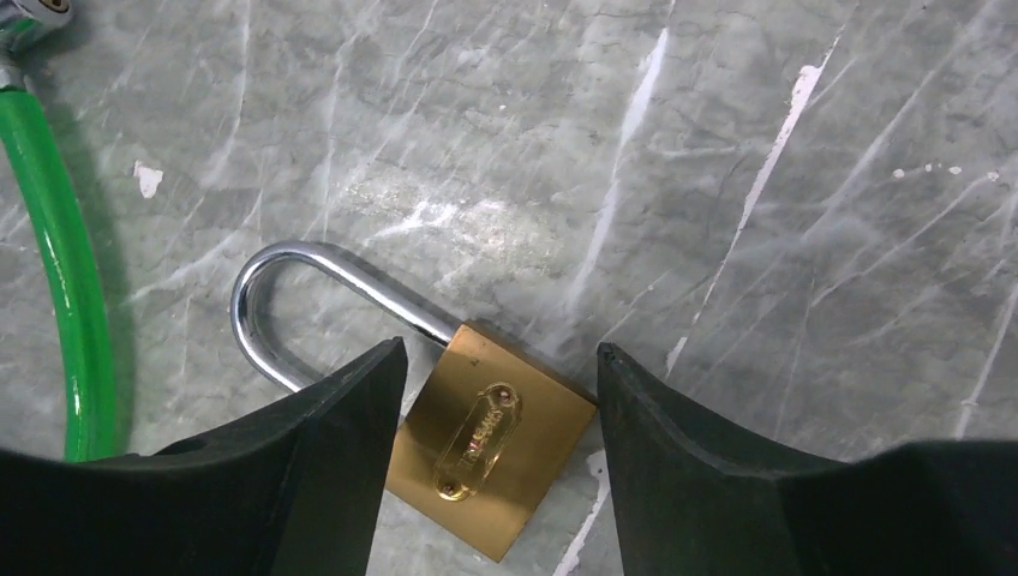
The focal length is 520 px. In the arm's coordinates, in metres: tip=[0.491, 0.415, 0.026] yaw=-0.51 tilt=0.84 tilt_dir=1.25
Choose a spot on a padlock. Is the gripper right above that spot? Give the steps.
Padlock: pixel (499, 417)
Where the gripper would land: (498, 351)
Error right in the image ~ 0.003 m
Error up in the image ~ -0.016 m
Image right, in the arm's axes = (cos(yaw), sin(yaw)) = (cos(-0.51), sin(-0.51)) = (0.873, -0.488)
Image up, in the arm's axes = (-sin(yaw), cos(yaw)) = (0.488, 0.873)
Move = error right * image right + error up * image up = 0.003 * (0.873, -0.488) + (-0.016) * (0.488, 0.873) = (-0.005, -0.015) m
Goal = tip + move = (0.491, 0.415) + (-0.005, -0.015) = (0.486, 0.400) m
Length of the move = sqrt((-0.005)**2 + (-0.015)**2) = 0.016 m
Lined up (within 0.02 m)? 0.016 < 0.02, so yes
